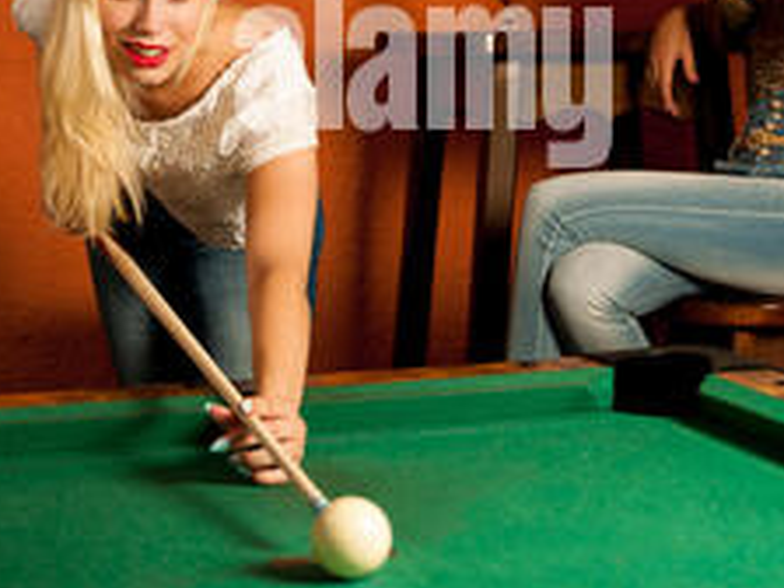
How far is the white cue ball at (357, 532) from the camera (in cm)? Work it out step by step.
Edge pixels: (352, 495), (352, 579)
Physical size ≈ 5.9 cm
Apparent size = 579 − 495 = 84 px
Focal length ≈ 1280 px
Distance = focal length × physical size ÷ apparent size = 1280 × 5.9 ÷ 84 = 89.9 cm
